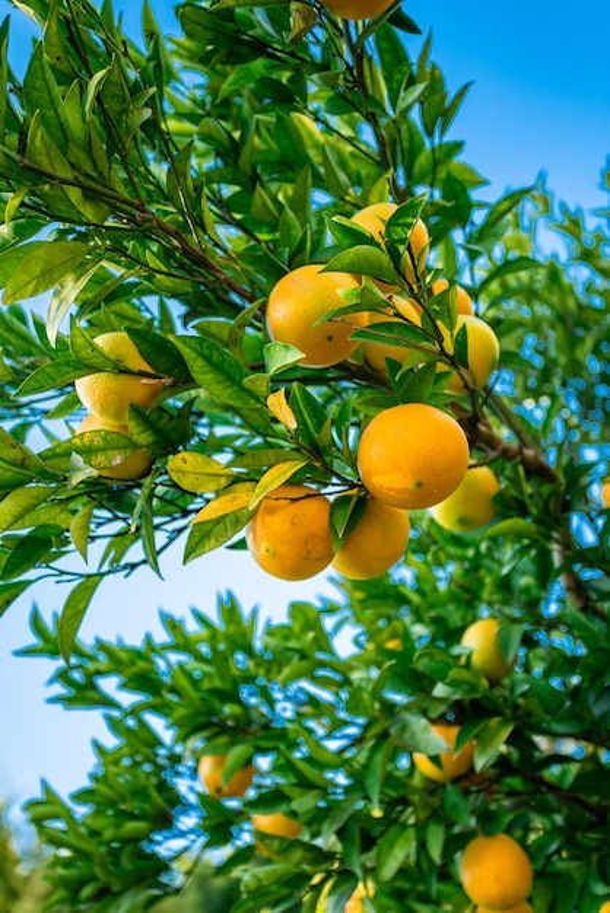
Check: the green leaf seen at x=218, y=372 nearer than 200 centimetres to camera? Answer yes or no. Yes.
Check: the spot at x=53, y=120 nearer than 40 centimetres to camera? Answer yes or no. No.
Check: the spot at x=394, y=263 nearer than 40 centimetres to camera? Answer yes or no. No.
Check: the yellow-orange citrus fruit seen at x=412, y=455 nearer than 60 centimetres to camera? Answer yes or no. No.
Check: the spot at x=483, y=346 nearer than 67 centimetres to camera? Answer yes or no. No.
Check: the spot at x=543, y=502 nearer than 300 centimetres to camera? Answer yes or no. Yes.
